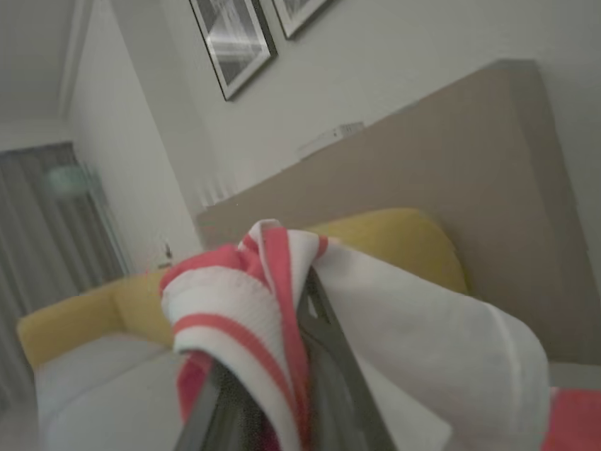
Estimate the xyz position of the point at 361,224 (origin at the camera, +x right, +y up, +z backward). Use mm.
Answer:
(138, 2, -799)

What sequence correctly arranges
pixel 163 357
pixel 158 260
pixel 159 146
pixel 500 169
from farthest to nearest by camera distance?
pixel 158 260, pixel 159 146, pixel 163 357, pixel 500 169

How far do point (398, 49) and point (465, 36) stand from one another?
0.21 meters

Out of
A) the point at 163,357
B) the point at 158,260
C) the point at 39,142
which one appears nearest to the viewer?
the point at 163,357

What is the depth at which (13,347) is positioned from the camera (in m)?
2.69

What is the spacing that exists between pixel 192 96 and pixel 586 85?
182.3 cm

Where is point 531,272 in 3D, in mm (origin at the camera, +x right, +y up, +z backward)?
(505, -102, -763)

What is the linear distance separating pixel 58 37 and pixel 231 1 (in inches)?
64.53

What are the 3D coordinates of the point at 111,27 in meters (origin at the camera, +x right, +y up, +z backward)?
(-1.058, 1.109, -1.923)

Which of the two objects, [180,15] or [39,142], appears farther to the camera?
[39,142]

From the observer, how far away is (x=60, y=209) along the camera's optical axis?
10.374ft

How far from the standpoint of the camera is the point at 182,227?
6.507 ft

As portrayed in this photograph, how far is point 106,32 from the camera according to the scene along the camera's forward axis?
1.98 metres

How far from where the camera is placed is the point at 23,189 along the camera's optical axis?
9.859 feet

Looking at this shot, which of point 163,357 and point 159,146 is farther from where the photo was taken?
point 159,146

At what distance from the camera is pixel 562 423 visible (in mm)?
391

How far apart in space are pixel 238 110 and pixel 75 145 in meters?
2.40

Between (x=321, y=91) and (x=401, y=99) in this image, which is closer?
(x=401, y=99)

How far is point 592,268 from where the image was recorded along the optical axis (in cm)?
89.1

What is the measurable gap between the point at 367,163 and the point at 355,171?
0.05 m

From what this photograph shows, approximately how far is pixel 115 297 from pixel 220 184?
1.28m

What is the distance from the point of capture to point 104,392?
1.15m

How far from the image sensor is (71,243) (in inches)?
124.19
